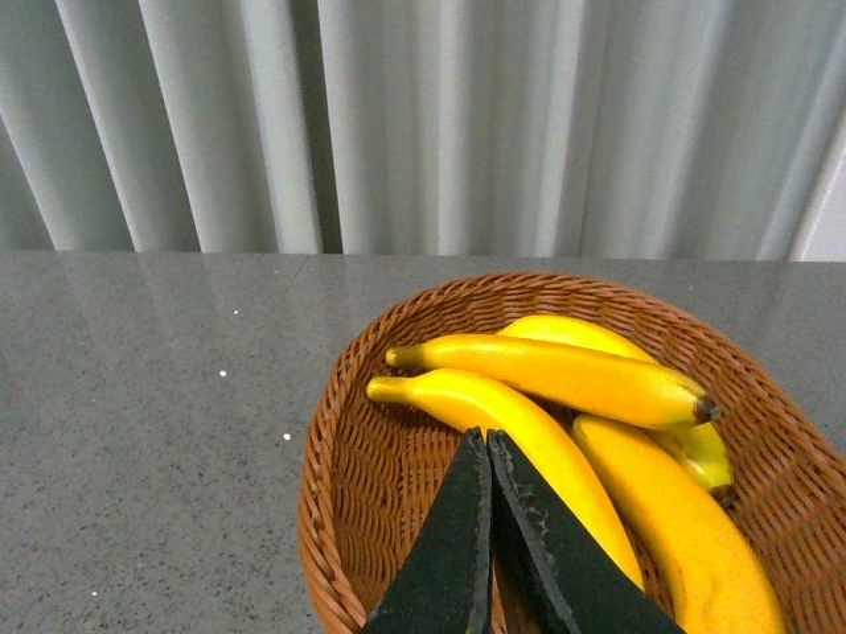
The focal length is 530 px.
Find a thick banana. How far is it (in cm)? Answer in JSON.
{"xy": [639, 392], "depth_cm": 26.5}
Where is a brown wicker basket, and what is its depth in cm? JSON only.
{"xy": [377, 458], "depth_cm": 30.4}
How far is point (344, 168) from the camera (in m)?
0.575
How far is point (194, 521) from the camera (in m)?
0.297
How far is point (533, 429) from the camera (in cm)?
28.8
